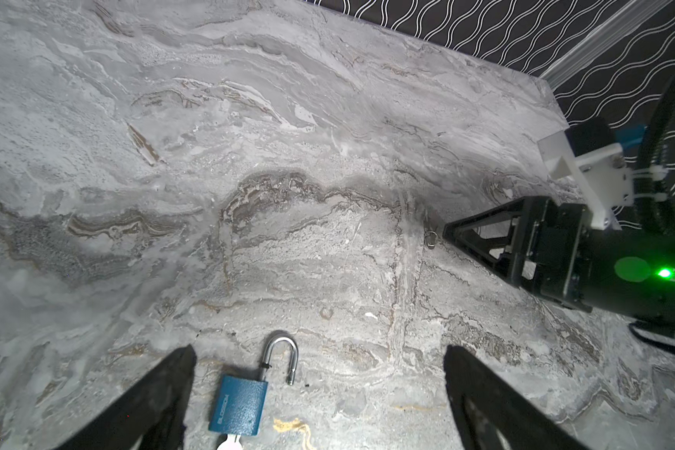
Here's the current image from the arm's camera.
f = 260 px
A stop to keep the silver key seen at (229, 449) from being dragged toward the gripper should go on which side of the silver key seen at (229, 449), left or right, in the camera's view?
right

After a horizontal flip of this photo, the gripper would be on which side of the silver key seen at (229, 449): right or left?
left

